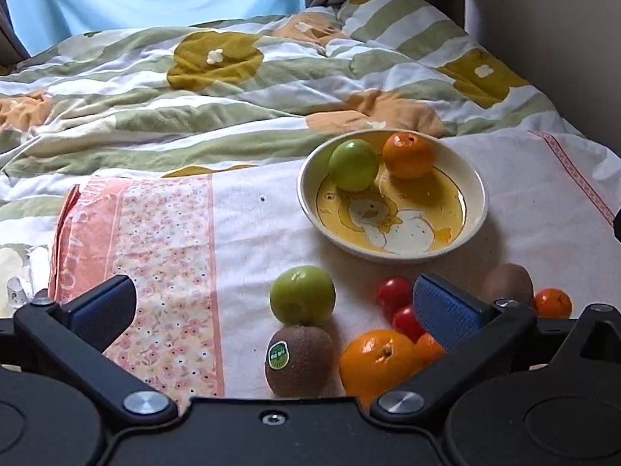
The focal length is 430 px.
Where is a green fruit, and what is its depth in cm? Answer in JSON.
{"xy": [301, 291], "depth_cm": 33.2}
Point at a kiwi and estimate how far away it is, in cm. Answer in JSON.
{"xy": [301, 354], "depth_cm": 29.4}
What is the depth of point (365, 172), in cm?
44.8
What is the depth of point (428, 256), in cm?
35.7
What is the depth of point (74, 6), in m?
1.46
